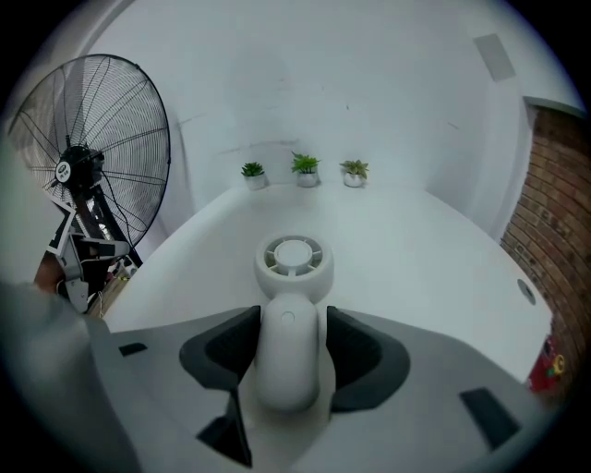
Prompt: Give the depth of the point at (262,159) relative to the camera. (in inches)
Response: The point at (262,159) sits about 16.7 in away.

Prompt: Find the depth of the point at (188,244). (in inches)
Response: I'd say 8.7 in.

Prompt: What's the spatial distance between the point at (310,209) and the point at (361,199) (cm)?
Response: Around 15.3 cm, point to point.

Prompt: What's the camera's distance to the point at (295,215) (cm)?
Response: 27.9 cm, roughly.

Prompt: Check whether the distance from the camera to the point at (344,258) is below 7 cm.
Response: No.

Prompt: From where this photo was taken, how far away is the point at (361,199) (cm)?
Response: About 34.2 cm from the camera.

